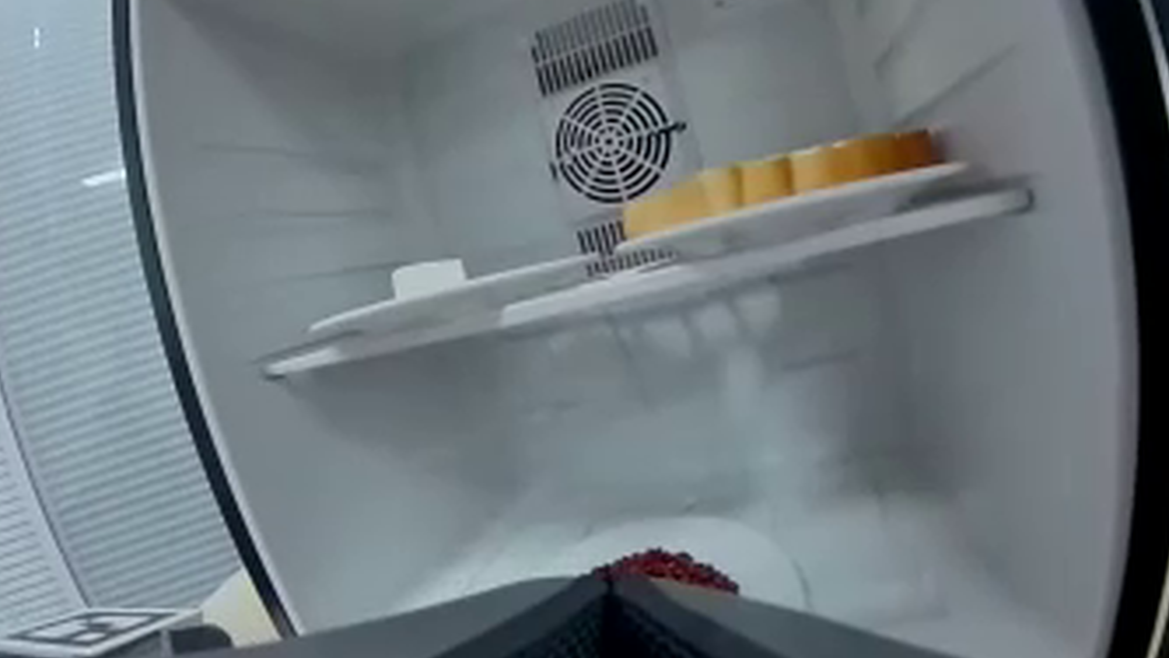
<question>will need to grip the round fan grille, how wide is it
Tell me briefly.</question>
<answer>Something like 0.081 meters.</answer>
<question>Do you think the round fan grille or the fridge is closer to the camera? Answer in a sentence.</question>
<answer>The nearer one is the fridge.</answer>
<question>Calculate the distance from the round fan grille at <610, 138> to the fridge at <946, 414>. Tell me briefly.</question>
<answer>Just about 0.272 meters.</answer>
